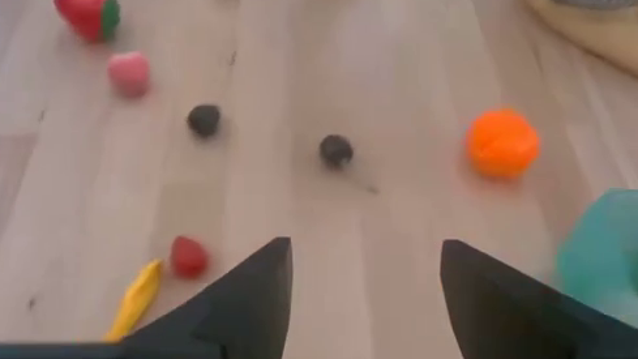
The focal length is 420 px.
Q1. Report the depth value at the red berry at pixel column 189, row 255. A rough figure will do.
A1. 260 mm

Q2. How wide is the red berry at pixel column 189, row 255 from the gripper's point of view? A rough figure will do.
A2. 23 mm

